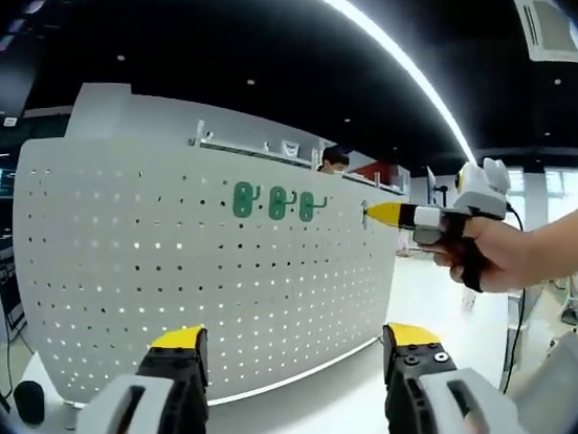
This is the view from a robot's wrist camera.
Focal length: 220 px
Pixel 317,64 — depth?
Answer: roughly 80.7 inches
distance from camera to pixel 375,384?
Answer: roughly 11.9 inches
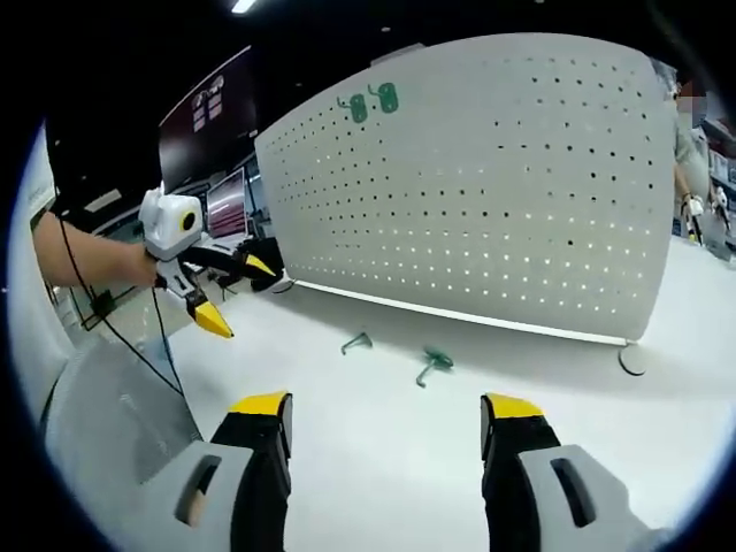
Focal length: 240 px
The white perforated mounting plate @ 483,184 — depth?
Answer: roughly 9.4 inches
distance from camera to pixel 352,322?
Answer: roughly 15.1 inches
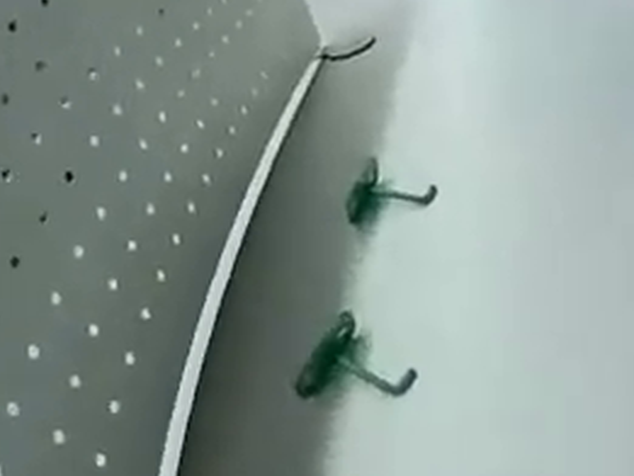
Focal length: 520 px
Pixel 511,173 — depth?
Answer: roughly 11.0 inches
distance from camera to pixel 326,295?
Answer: roughly 10.8 inches
